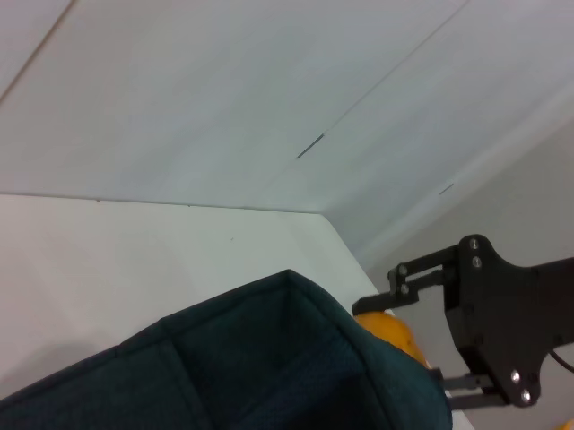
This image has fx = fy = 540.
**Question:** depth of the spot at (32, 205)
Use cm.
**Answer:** 43.5

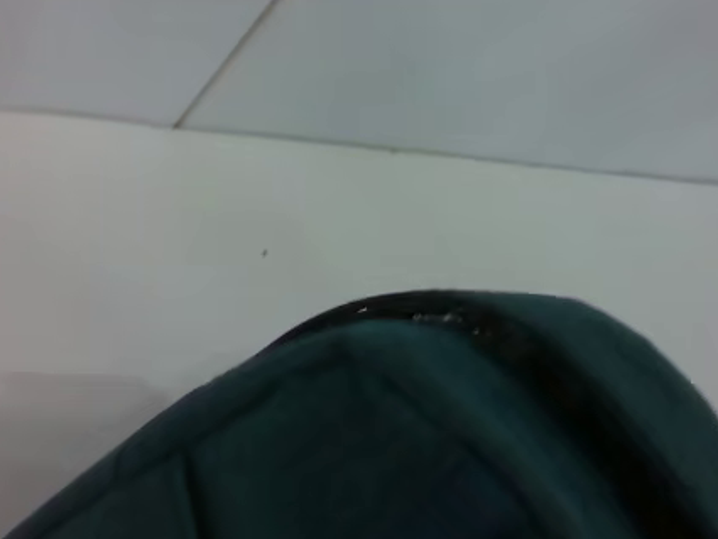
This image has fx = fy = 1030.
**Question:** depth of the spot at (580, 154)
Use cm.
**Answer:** 66.6

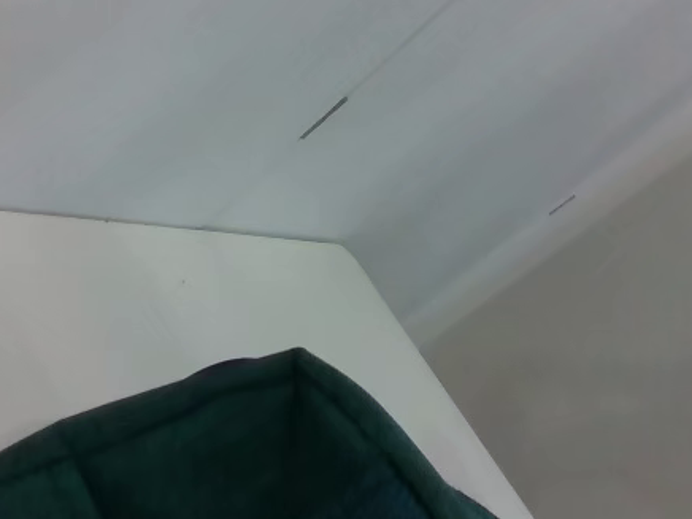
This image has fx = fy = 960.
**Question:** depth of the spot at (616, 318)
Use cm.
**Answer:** 154.1

